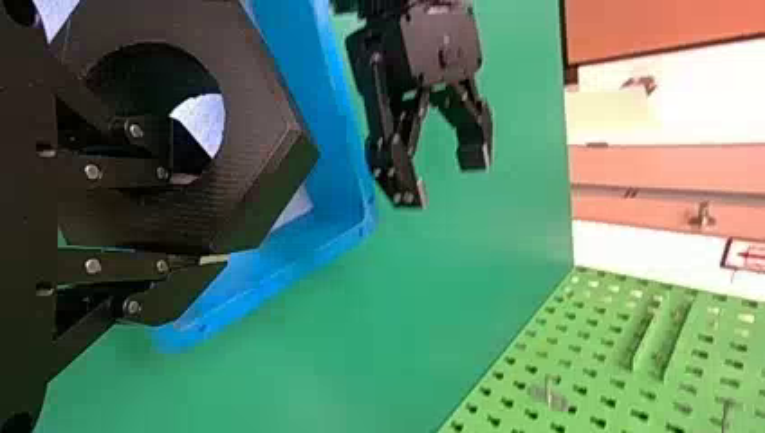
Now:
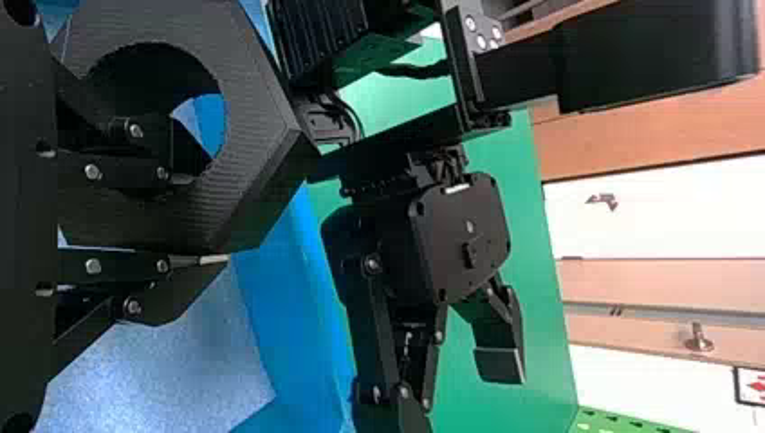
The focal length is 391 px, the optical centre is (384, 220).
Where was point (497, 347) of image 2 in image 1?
[471, 144]
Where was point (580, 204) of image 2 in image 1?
[615, 89]
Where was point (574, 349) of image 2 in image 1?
[580, 224]
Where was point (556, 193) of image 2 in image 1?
[591, 77]
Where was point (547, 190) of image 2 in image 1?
[581, 73]
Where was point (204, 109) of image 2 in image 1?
out of view
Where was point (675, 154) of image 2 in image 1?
[729, 28]
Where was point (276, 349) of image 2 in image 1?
[313, 169]
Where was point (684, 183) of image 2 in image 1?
[732, 62]
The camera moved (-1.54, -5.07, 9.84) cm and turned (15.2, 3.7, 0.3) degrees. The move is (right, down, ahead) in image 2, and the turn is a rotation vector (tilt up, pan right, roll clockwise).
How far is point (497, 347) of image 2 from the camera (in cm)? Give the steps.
Same point in image 1: (471, 144)
Lens distortion: small
Without the rotation = (471, 144) rotated by (-15.2, -3.7, -0.3) degrees = (443, 249)
Shift in y = 249 - 347 = -98 px
Pixels from centre = 249 - 220 = 29 px
Depth = (focal length · move down - pixels from centre · move ahead) / shift = (391 · (-5.07) - 29 · 9.84) / (-98) = (-1982.37 - 285.36) / (-98) = -2267.73 / (-98) = 23.1 cm
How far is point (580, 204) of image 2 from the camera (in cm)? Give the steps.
Same point in image 1: (615, 89)
Lens distortion: small
Without the rotation = (615, 89) rotated by (-15.2, -3.7, -0.3) degrees = (571, 199)
Shift in x = 571 - 580 = -9 px, too small to triangulate
Depth ≈ 246.7 cm
